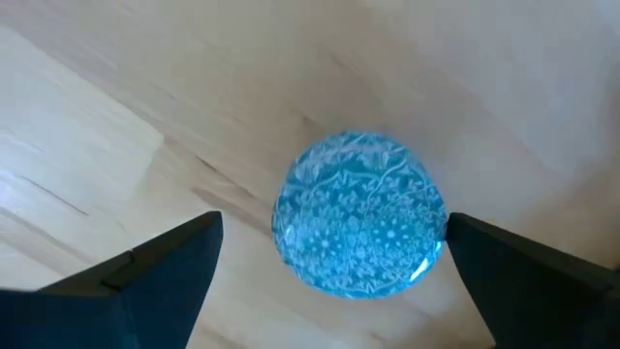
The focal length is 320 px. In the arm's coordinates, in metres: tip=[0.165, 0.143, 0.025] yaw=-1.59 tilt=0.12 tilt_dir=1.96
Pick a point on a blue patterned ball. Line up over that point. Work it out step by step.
Blue patterned ball: pixel (360, 213)
Where the gripper would land: (339, 226)
Offset right in the picture ≈ 0.007 m
Offset up in the picture ≈ 0.008 m
Picture right, in the arm's axes = (cos(yaw), sin(yaw)) = (cos(-1.59), sin(-1.59)) = (-0.019, -1.000)
Picture up, in the arm's axes = (-sin(yaw), cos(yaw)) = (1.000, -0.019)
Move = offset right × picture right + offset up × picture up = 0.007 × (-0.019, -1.000) + 0.008 × (1.000, -0.019) = (0.008, -0.007) m
New position = tip + move = (0.165, 0.143) + (0.008, -0.007) = (0.173, 0.136) m
Distance to move = √(0.008² + (-0.007)²) = 0.011 m
Lined up before the move (within 0.02 m)? 0.011 < 0.02, so yes
